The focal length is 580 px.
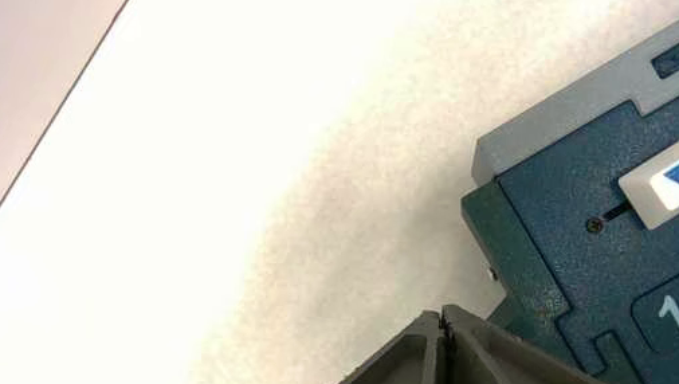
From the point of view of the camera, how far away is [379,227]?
228mm

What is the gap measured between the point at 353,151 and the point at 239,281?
0.226 ft

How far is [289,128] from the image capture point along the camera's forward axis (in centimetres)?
23.6

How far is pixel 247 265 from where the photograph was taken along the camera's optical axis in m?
0.236

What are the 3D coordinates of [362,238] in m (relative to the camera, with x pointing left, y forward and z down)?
(-0.010, 0.229, 0.018)

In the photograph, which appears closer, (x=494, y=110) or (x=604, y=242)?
(x=604, y=242)

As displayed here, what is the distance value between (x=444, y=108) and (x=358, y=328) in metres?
0.092

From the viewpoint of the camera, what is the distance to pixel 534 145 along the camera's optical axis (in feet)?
0.460

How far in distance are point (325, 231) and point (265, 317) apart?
42 mm

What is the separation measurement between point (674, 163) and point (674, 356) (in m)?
0.046

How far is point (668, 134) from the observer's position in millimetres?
132

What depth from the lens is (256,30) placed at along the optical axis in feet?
0.792

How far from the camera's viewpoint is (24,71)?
0.255 metres

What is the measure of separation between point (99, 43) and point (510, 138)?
0.609 feet

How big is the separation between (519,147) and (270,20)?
0.135 meters

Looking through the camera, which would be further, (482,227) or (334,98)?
(334,98)

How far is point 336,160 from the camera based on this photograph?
0.761 feet

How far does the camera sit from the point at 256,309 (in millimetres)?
234

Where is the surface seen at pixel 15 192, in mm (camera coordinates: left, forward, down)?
(134, 257, 1)

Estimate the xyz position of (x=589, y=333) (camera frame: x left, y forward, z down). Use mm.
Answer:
(-60, 132, 34)

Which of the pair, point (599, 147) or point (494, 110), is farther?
point (494, 110)
